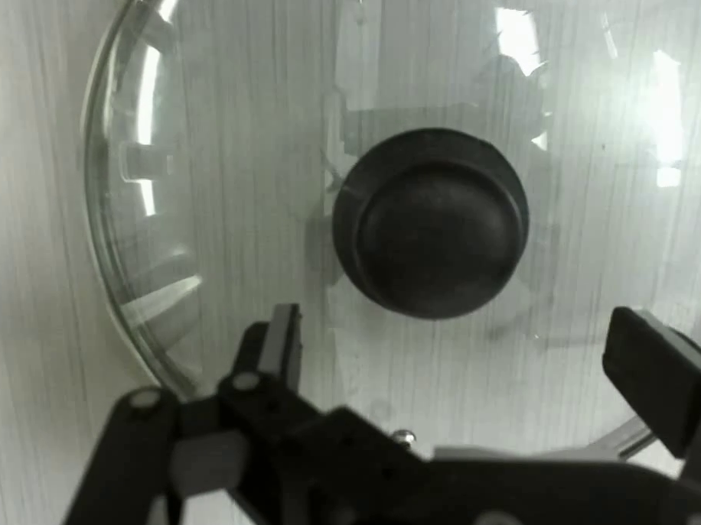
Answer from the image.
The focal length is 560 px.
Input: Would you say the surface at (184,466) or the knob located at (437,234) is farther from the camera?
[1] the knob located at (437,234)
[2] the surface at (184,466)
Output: 1
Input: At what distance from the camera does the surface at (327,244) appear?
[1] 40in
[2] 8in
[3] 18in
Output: 2
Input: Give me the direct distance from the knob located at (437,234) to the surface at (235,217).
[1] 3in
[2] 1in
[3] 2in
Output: 1
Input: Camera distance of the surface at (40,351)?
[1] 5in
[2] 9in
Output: 2
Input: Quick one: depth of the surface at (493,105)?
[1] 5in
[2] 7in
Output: 2
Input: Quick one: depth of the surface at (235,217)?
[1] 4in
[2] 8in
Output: 2
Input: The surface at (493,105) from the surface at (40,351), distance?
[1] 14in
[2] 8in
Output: 2
